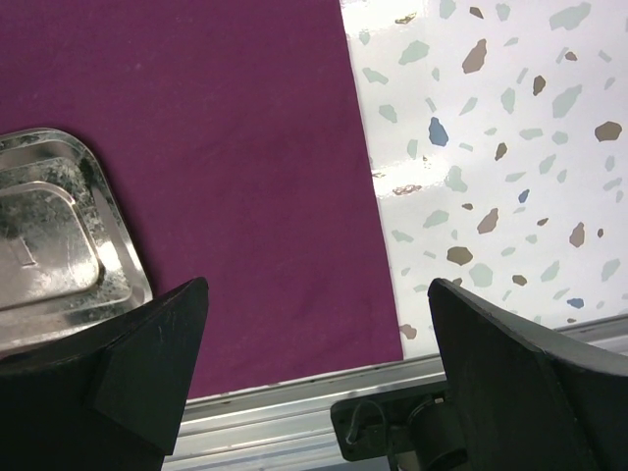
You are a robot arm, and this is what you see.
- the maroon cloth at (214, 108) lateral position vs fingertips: Left by 7.2 cm.
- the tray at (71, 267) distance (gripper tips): 25.0 cm.
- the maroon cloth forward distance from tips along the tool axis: 15.6 cm.
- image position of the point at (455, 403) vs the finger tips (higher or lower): Lower.
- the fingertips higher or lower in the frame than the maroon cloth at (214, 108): Lower.
